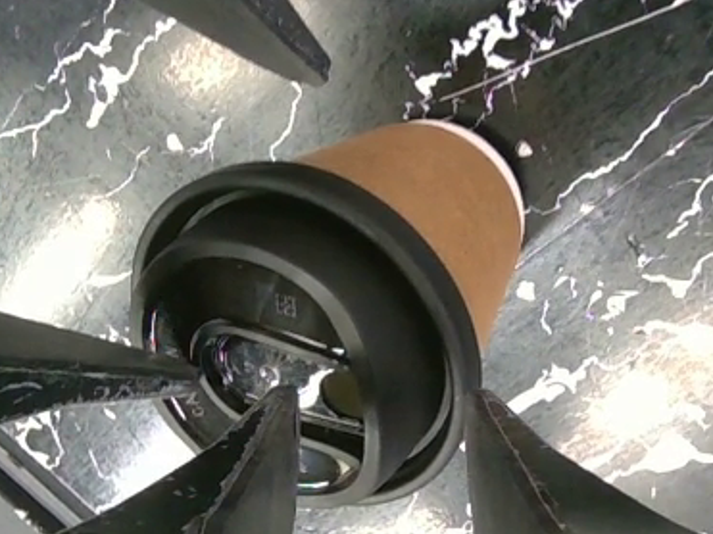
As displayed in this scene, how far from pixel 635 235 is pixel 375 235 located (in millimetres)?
120

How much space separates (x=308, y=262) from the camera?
147 mm

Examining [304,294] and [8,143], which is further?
[8,143]

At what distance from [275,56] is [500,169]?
0.087 m

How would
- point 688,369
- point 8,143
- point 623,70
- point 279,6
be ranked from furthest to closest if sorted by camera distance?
point 8,143
point 688,369
point 623,70
point 279,6

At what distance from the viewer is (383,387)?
148 millimetres

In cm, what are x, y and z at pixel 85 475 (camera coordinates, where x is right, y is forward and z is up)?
(-13.5, 37.6, -10.4)

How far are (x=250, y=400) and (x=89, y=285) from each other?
170mm

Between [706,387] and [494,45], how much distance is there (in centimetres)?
13.3

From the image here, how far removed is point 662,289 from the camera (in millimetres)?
239

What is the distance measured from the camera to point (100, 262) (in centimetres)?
31.4

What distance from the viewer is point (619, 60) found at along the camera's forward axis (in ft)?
0.711

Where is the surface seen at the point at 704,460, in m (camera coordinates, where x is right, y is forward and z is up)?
(0.124, 0.258, -0.069)

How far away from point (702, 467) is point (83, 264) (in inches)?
10.01

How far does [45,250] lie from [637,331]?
238 millimetres

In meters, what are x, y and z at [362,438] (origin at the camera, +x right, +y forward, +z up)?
(0.001, 0.160, -0.037)

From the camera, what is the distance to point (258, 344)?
0.547ft

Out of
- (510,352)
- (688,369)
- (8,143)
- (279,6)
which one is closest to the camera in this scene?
(279,6)

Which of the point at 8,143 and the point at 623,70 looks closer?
the point at 623,70

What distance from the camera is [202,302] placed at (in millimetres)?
167

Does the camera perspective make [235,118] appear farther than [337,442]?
Yes

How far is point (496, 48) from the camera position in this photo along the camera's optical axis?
0.227 metres

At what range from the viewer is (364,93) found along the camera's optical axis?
24.7 cm
